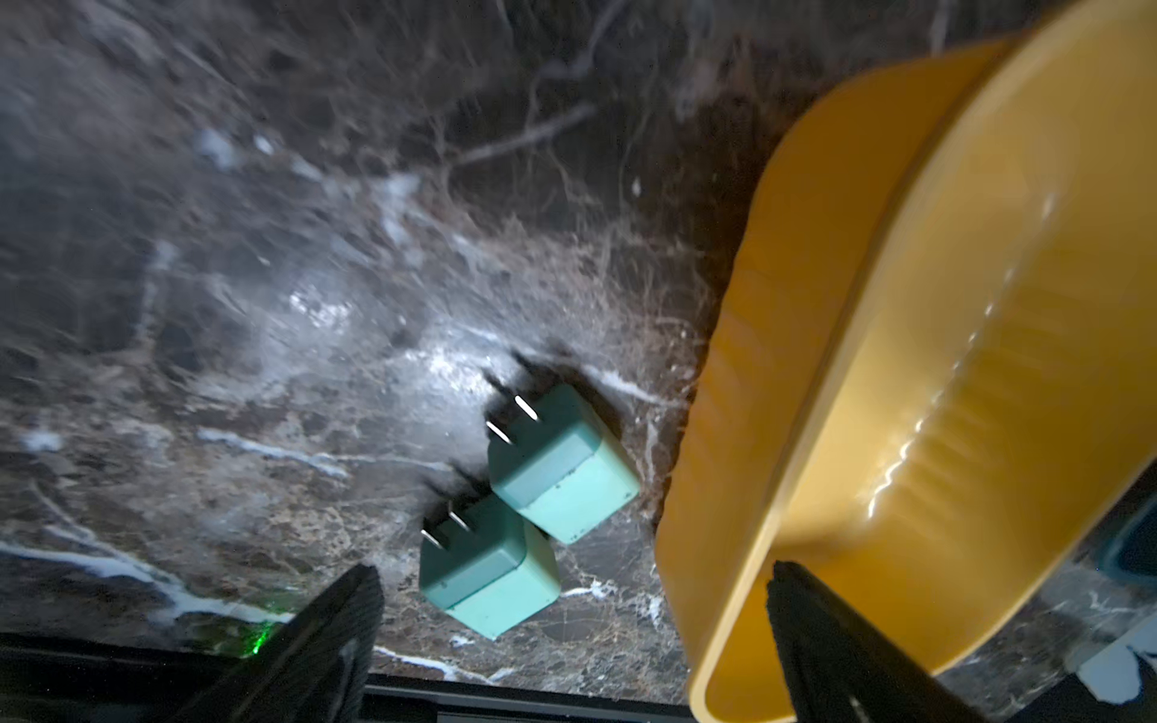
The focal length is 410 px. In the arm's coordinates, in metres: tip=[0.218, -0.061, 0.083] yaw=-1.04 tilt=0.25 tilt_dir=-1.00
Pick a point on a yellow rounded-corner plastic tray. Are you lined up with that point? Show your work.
Yellow rounded-corner plastic tray: pixel (922, 425)
Going straight down, the gripper lands at: (533, 445)
Offset right in the picture ≈ 0.205 m
Offset up in the picture ≈ -0.038 m, ignoring height (the point only appears above the landing spot because of the viewpoint)
Picture right, in the arm's axes = (cos(yaw), sin(yaw)) = (cos(-1.04), sin(-1.04)) = (0.506, -0.862)
Picture up, in the arm's axes = (-sin(yaw), cos(yaw)) = (0.862, 0.506)
Move = offset right · picture right + offset up · picture up = 0.205 · (0.506, -0.862) + (-0.038) · (0.862, 0.506) = (0.071, -0.196) m
Goal = tip + move = (0.218, -0.061) + (0.071, -0.196) = (0.289, -0.257) m
Distance to move = √(0.071² + (-0.196)²) = 0.208 m
Lined up (within 0.02 m)? 0.208 ≥ 0.02, so no
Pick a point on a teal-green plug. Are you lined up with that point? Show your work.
Teal-green plug: pixel (564, 475)
Going straight down, the gripper lands at: (533, 445)
Offset right in the picture ≈ 0.009 m
Offset up in the picture ≈ -0.010 m
Picture right, in the arm's axes = (cos(yaw), sin(yaw)) = (cos(-1.04), sin(-1.04)) = (0.506, -0.862)
Picture up, in the arm's axes = (-sin(yaw), cos(yaw)) = (0.862, 0.506)
Move = offset right · picture right + offset up · picture up = 0.009 · (0.506, -0.862) + (-0.010) · (0.862, 0.506) = (-0.004, -0.013) m
Goal = tip + move = (0.218, -0.061) + (-0.004, -0.013) = (0.214, -0.074) m
Distance to move = √((-0.004)² + (-0.013)²) = 0.014 m
Lined up (within 0.02 m)? 0.014 < 0.02, so yes
